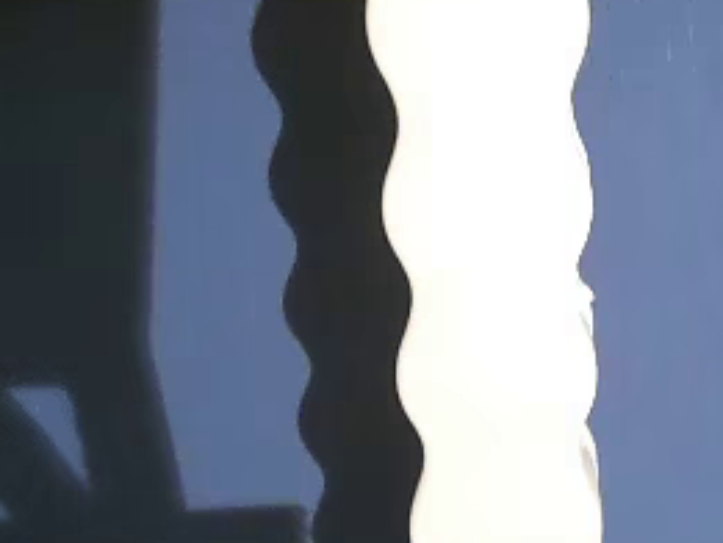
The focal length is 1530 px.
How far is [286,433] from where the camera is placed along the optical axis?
0.140 m

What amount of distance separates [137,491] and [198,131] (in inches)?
1.36

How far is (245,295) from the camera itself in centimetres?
13.8

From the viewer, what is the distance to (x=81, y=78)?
136 millimetres

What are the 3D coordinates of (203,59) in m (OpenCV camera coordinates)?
(-0.015, -0.019, 0.135)

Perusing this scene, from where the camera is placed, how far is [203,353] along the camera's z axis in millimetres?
139

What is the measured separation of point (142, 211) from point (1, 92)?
0.059ft

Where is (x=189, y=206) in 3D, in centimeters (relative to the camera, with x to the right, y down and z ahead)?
(-1.6, -0.6, 13.7)

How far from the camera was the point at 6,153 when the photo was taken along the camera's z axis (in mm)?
138

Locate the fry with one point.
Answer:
[480, 286]

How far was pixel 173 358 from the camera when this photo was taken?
0.139 meters

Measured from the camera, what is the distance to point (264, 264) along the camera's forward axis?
5.41 inches

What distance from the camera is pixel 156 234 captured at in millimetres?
138
